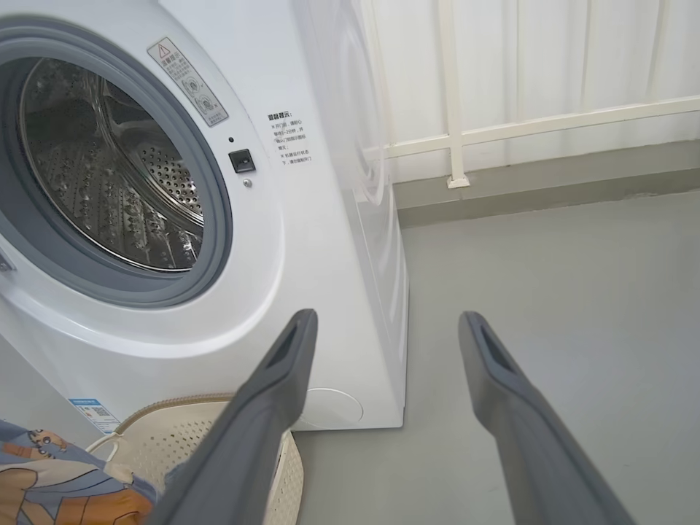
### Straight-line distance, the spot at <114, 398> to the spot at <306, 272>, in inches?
17.2 inches

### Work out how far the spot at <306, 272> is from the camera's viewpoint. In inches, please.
15.9 inches

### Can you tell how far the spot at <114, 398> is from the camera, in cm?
60.4 centimeters

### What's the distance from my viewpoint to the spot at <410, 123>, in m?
1.128 meters

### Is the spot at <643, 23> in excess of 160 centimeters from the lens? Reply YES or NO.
NO

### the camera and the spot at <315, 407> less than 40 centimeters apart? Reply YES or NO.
NO

